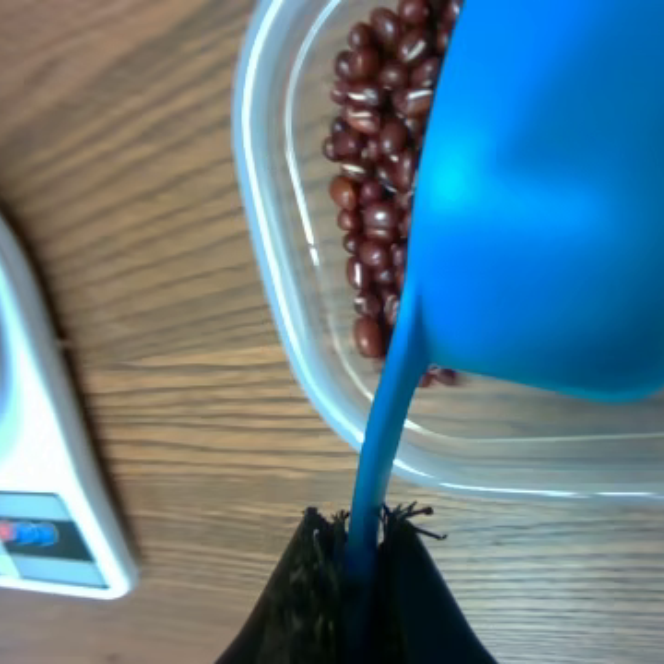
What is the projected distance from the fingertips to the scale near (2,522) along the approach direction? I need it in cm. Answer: 14.6 centimeters
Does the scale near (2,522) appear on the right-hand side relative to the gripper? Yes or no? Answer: No
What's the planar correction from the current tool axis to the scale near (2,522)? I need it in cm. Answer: 17.8 centimeters left, 13.0 centimeters down
